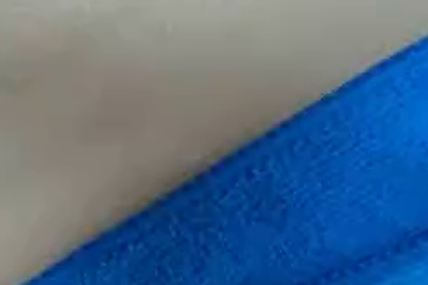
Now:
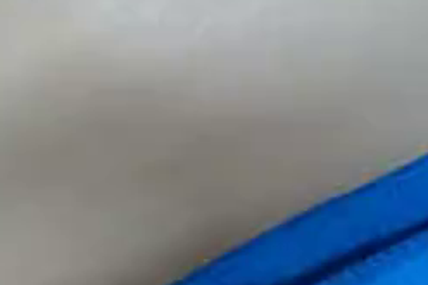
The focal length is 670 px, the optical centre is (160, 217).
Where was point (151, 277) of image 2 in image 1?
out of view
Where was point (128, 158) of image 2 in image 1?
out of view
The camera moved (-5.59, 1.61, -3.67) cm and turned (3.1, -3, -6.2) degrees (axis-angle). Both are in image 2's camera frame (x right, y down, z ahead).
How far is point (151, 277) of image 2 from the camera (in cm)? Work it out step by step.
In image 1: out of view, so can't triangulate
Depth ~ 20.2 cm
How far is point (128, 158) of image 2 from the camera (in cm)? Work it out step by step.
In image 1: out of view, so can't triangulate
Depth ~ 19.5 cm
